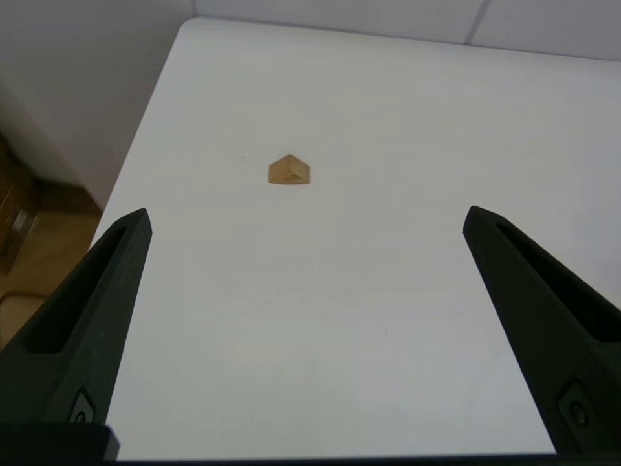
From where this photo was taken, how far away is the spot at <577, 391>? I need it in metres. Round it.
~0.08 metres
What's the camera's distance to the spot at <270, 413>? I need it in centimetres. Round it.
~37 centimetres
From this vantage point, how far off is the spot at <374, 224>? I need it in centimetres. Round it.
~47 centimetres
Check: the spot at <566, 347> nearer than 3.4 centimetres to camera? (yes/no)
No
